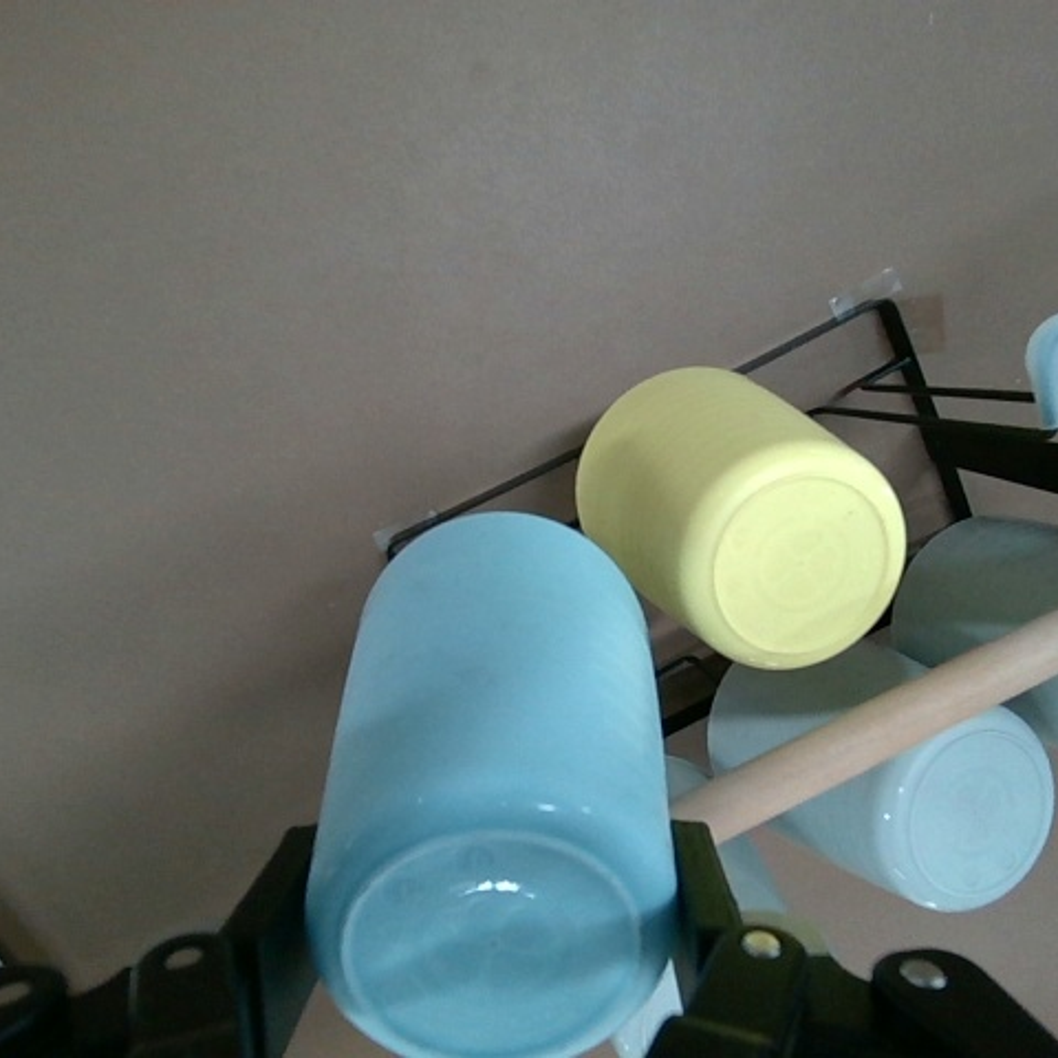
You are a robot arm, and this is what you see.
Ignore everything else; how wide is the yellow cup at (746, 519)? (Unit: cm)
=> approximately 6.0 cm
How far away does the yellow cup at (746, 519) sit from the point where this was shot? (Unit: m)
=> approximately 0.197 m
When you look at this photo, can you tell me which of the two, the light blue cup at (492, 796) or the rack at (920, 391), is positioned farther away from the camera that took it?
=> the rack
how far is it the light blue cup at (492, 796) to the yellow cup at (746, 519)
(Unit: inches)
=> approximately 4.0 in
